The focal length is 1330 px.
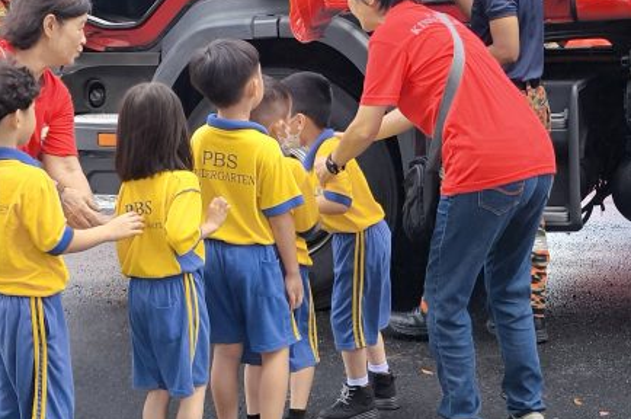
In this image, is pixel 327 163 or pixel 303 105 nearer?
pixel 327 163

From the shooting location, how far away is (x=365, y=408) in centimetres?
437

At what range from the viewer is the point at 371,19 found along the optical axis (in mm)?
3835

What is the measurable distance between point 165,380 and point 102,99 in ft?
9.45

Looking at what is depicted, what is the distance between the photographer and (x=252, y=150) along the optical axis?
3.71 m

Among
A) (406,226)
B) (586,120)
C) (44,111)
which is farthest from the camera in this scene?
(586,120)

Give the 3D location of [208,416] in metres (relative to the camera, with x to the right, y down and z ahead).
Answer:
(-0.36, 0.68, 4.45)

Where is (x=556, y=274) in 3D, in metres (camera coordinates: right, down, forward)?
(1.13, 0.30, 6.38)

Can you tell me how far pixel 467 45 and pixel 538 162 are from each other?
386mm

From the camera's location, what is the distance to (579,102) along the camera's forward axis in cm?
520

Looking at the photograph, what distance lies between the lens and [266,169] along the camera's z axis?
3693 mm

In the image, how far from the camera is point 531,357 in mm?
3963

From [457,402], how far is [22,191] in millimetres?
1418

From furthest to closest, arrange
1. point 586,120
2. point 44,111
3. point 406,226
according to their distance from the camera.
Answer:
point 586,120
point 406,226
point 44,111

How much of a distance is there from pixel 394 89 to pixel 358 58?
62.5 inches

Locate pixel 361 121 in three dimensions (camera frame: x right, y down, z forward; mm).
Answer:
(127, -246, 3709)

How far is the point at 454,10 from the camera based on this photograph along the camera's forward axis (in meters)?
5.29

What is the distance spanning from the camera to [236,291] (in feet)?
12.2

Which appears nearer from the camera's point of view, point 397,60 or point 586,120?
point 397,60

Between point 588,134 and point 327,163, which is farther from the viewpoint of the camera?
point 588,134

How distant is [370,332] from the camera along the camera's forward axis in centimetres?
430

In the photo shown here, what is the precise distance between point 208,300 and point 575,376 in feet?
5.30

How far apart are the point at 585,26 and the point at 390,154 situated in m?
0.93
